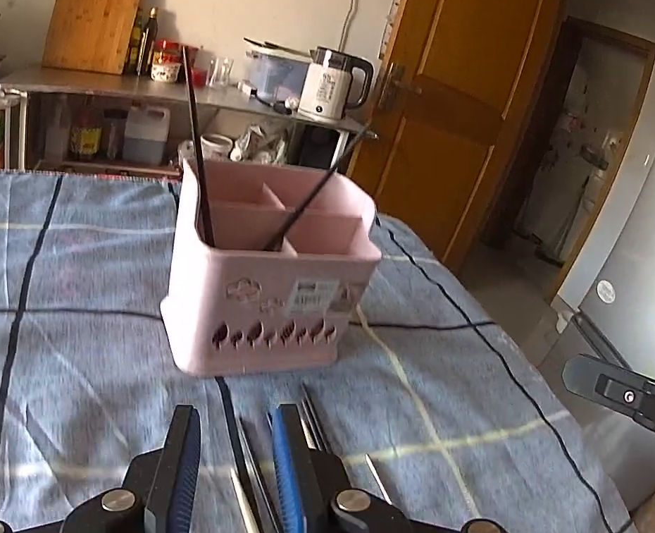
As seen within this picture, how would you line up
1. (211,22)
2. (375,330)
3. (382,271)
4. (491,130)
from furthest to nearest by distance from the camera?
(491,130)
(211,22)
(382,271)
(375,330)

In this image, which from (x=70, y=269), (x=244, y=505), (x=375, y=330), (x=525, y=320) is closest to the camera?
(x=244, y=505)

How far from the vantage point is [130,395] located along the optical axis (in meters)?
0.27

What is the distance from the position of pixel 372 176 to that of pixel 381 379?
1.36 metres

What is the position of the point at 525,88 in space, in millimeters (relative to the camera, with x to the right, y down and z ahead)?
(923, -798, 1695)

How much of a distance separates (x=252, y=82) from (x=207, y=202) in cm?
137.9

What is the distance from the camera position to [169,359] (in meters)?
0.32

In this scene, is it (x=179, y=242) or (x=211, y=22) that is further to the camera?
(x=211, y=22)

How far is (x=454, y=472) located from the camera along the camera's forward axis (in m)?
0.32

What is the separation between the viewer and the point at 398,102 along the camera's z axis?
4.991 feet

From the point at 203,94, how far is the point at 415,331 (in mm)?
1142

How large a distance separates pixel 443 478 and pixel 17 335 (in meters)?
0.36

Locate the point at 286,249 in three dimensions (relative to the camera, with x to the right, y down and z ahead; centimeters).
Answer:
(-3.1, -1.2, 32.6)

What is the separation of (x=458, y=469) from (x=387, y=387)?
9.9cm

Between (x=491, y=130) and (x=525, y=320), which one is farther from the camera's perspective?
(x=525, y=320)

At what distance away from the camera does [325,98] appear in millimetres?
1313

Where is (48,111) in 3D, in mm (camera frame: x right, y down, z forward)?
(-934, -572, 1215)

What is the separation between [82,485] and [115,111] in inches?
58.31

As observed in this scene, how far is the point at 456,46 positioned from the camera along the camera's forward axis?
1.47 metres

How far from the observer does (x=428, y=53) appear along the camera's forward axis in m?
1.45

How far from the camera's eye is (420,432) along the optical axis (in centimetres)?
34.1

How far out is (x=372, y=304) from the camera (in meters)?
0.49

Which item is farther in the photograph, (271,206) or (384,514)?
(271,206)
